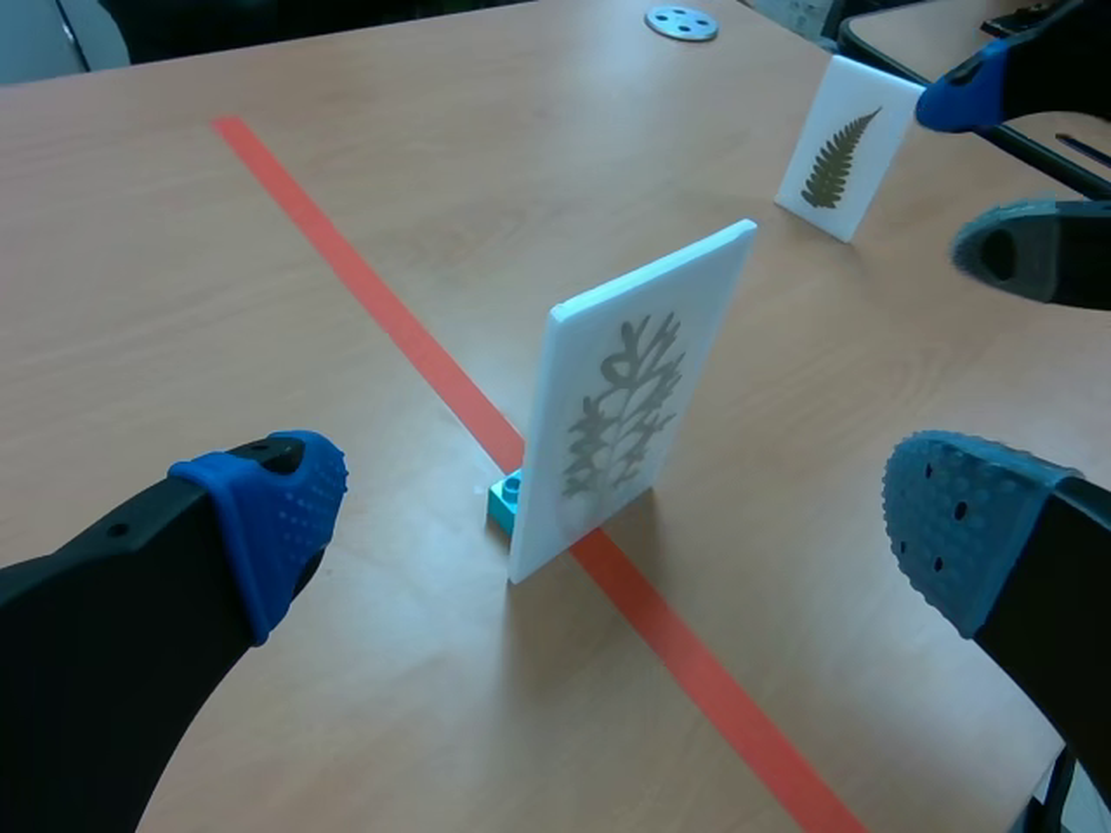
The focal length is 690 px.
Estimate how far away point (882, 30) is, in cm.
76.9
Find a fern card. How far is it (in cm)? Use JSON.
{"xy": [861, 111], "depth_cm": 44.0}
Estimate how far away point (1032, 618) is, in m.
0.081
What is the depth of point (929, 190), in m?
0.521
